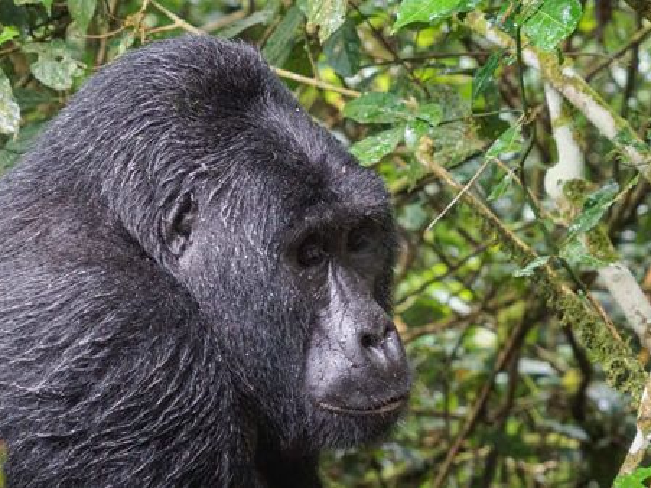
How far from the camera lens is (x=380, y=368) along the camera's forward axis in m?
3.24

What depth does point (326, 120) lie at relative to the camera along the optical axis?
6176 millimetres

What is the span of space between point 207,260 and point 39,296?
519mm

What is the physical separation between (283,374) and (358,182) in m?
0.62

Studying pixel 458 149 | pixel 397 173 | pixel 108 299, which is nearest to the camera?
pixel 108 299

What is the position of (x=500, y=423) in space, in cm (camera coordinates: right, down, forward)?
(90, 93, 596)

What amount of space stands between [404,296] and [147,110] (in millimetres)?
2790

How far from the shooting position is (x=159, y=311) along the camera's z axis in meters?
3.12

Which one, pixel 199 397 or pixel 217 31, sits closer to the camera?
pixel 199 397

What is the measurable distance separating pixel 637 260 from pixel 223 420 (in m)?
3.98

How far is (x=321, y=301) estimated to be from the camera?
11.1 feet

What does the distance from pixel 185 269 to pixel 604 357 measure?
1604 millimetres

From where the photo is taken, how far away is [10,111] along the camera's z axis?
4091mm

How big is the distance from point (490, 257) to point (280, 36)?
2.30 m

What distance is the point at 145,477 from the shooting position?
3.01 metres

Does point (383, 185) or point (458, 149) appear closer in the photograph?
point (383, 185)

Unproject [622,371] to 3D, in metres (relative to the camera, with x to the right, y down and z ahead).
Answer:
(1.05, 0.45, 4.05)

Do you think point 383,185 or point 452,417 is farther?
point 452,417

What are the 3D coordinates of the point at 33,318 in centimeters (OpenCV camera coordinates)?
(-76, 19, 302)

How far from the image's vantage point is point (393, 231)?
376cm

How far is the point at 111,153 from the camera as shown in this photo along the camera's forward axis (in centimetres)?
344

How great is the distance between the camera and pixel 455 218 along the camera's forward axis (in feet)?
20.9

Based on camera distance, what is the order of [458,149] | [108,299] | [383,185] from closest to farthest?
[108,299] → [383,185] → [458,149]
